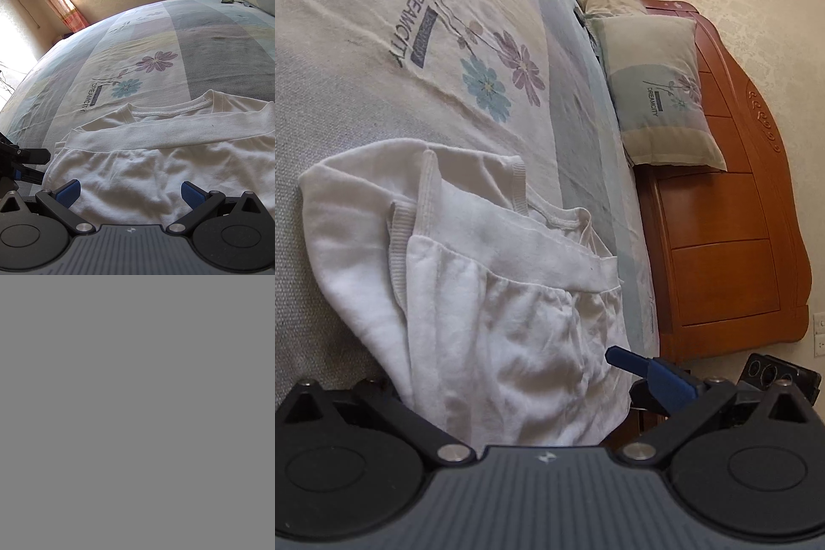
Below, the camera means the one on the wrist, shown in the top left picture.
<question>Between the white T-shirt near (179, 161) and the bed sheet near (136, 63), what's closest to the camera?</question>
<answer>white T-shirt</answer>
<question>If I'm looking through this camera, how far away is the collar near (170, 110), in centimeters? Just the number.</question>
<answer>25.9</answer>
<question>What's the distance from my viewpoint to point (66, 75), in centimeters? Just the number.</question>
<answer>53.9</answer>
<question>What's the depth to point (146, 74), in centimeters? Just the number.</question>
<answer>34.7</answer>
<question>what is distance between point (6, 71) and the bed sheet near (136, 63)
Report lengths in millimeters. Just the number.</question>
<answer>1910</answer>
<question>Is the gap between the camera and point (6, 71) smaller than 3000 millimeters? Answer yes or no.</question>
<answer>yes</answer>
